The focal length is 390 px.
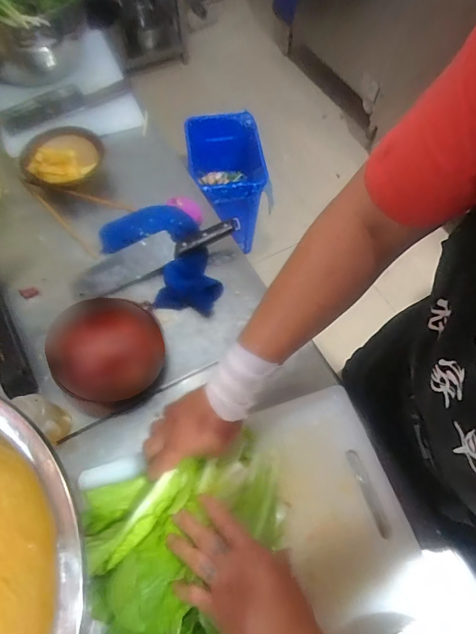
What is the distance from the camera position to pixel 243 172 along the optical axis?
1.495 meters

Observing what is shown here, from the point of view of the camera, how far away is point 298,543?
498mm

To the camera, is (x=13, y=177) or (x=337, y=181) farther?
(x=337, y=181)

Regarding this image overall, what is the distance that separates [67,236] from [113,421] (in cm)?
38.3

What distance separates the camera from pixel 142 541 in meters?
0.448

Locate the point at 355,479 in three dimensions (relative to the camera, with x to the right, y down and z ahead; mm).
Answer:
(161, 222, 538)

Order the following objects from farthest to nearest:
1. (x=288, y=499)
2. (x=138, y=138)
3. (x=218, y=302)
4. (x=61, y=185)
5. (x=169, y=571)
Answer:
(x=138, y=138), (x=61, y=185), (x=218, y=302), (x=288, y=499), (x=169, y=571)

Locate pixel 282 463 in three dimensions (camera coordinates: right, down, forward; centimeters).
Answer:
(6.2, 20.4, 54.9)

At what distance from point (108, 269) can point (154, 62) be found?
1.790m

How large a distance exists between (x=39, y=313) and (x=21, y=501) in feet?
1.130

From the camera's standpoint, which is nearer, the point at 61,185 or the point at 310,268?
the point at 310,268

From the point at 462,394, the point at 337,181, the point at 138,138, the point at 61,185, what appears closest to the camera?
the point at 462,394

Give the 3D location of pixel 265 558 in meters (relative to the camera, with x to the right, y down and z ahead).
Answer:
(0.030, 0.259, 0.422)

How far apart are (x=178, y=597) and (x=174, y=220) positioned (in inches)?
22.52

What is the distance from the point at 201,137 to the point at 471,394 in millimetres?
1399

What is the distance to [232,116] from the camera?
1405 millimetres

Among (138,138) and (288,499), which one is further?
(138,138)

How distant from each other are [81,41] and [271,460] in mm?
1070

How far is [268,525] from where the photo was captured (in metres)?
0.506

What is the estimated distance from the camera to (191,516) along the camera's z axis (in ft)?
1.511

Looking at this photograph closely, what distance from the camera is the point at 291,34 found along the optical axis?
2043 millimetres

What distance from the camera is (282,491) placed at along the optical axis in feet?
1.741

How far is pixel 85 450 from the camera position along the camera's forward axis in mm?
567
